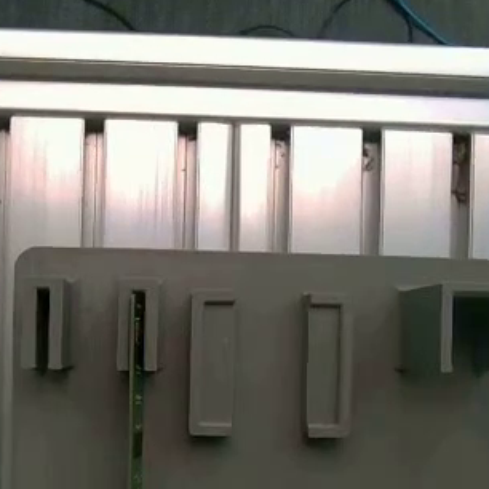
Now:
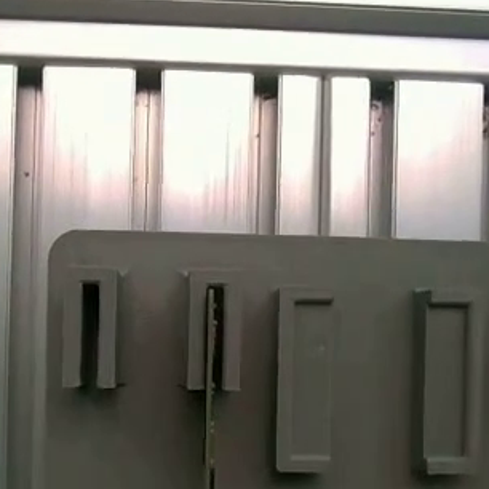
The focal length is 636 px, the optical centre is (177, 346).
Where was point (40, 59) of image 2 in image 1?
[9, 111]
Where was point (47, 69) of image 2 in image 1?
[14, 119]
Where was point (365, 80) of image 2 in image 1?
[266, 126]
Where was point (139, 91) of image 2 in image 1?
[89, 135]
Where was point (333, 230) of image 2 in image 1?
[241, 244]
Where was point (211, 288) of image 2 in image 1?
[134, 293]
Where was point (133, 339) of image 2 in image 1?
[80, 332]
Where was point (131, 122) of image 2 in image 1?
[81, 159]
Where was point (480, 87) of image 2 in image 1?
[359, 131]
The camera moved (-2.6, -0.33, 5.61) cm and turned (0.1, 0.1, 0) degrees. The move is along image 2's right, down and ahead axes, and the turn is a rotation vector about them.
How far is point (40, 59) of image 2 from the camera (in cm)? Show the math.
In image 1: (9, 111)
Lens distortion: small
With the camera's turn undone = (9, 111) rotated by (-0.1, -0.1, 0) degrees = (8, 112)
Shift in y = 112 - 59 = 53 px
Pixels from centre = 112 - 346 = -234 px
Depth = (focal length * move down - pixels from centre * move ahead) / shift = (636 * (-0.33) - (-234) * 5.61) / 53 = (-209.88 - (-1312.74)) / 53 = 1102.86 / 53 = 20.8 cm
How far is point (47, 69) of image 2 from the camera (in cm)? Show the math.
In image 1: (14, 119)
Lens distortion: small
With the camera's turn undone = (14, 119) rotated by (-0.1, -0.1, 0) degrees = (13, 120)
Shift in y = 120 - 69 = 51 px
Pixels from centre = 120 - 346 = -226 px
Depth = (focal length * move down - pixels from centre * move ahead) / shift = (636 * (-0.33) - (-226) * 5.61) / 51 = (-209.88 - (-1267.86)) / 51 = 1057.98 / 51 = 20.7 cm
